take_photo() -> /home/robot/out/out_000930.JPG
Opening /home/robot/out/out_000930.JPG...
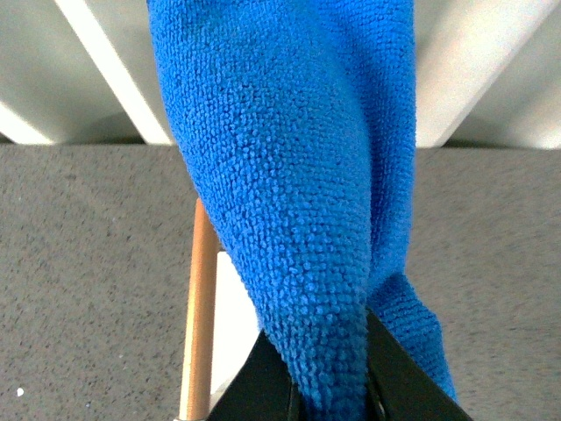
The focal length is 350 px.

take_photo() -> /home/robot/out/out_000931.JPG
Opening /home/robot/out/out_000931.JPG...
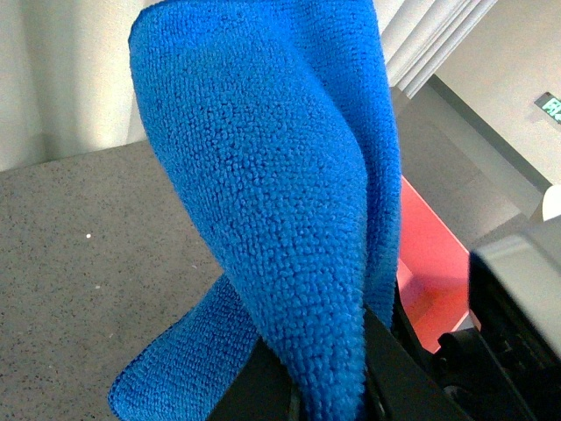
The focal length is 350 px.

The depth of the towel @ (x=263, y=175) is 8 cm.
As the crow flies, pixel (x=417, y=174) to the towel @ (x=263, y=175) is 81 cm.
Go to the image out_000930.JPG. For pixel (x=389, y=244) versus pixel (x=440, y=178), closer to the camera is pixel (x=389, y=244).
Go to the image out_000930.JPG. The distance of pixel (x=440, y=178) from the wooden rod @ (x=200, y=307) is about 30 cm.
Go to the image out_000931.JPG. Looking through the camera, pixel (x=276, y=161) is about 9 cm away.
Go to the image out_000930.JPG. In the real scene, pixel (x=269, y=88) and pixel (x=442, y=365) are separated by 10 cm, point to point.
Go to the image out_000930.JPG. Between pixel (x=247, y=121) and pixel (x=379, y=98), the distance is 6 cm.
